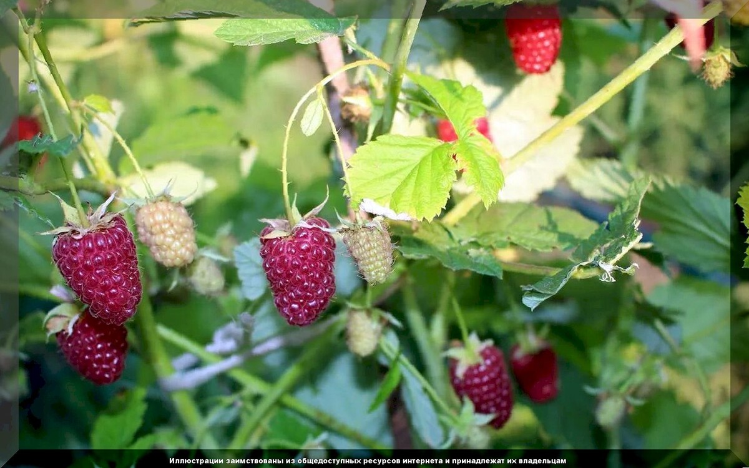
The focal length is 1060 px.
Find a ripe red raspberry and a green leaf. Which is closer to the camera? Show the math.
Ripe red raspberry: pixel (101, 267), depth ≈ 28.6 cm
Green leaf: pixel (525, 227), depth ≈ 33.5 cm
Comparison: 28.6 < 33.5
Closer: ripe red raspberry
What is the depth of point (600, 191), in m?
0.38
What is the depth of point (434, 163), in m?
0.29
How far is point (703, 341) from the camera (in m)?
0.45
